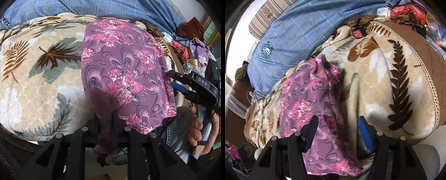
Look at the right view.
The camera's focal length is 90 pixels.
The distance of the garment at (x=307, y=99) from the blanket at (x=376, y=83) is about 145 mm.
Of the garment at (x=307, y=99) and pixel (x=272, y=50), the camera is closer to the garment at (x=307, y=99).
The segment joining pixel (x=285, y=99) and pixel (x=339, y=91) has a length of 160 mm.
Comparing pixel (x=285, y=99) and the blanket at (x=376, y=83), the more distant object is pixel (x=285, y=99).
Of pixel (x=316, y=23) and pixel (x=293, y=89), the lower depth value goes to pixel (x=293, y=89).
